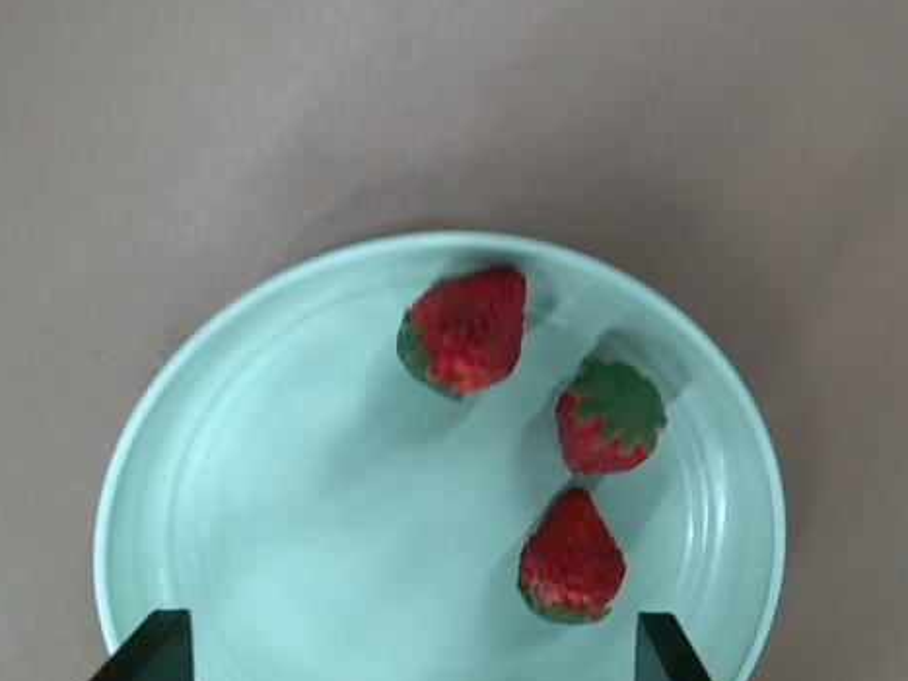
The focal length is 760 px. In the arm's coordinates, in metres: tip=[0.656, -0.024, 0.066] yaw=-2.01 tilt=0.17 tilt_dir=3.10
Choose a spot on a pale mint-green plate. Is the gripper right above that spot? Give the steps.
Pale mint-green plate: at (335, 514)
Where the gripper would land: (416, 492)
Offset right in the image ≈ -0.025 m
Offset up in the image ≈ -0.005 m
Image right, in the arm's axes = (cos(yaw), sin(yaw)) = (cos(-2.01), sin(-2.01)) = (-0.425, -0.905)
Image up, in the arm's axes = (-sin(yaw), cos(yaw)) = (0.905, -0.425)
Move = offset right × image right + offset up × image up = -0.025 × (-0.425, -0.905) + (-0.005) × (0.905, -0.425) = (0.006, 0.025) m
New position = tip + move = (0.656, -0.024) + (0.006, 0.025) = (0.662, 0.001) m
Distance to move = √(0.006² + 0.025²) = 0.026 m
Lined up (within 0.02 m)? 0.026 ≥ 0.02, so no
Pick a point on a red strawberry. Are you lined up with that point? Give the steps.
Red strawberry: at (461, 333)
Where the gripper would land: (416, 492)
Offset right in the image ≈ 0.013 m
Offset up in the image ≈ 0.055 m
Image right, in the arm's axes = (cos(yaw), sin(yaw)) = (cos(-2.01), sin(-2.01)) = (-0.425, -0.905)
Image up, in the arm's axes = (-sin(yaw), cos(yaw)) = (0.905, -0.425)
Move = offset right × image right + offset up × image up = 0.013 × (-0.425, -0.905) + 0.055 × (0.905, -0.425) = (0.044, -0.035) m
New position = tip + move = (0.656, -0.024) + (0.044, -0.035) = (0.700, -0.059) m
Distance to move = √(0.044² + (-0.035)²) = 0.056 m
Lined up (within 0.02 m)? 0.056 ≥ 0.02, so no
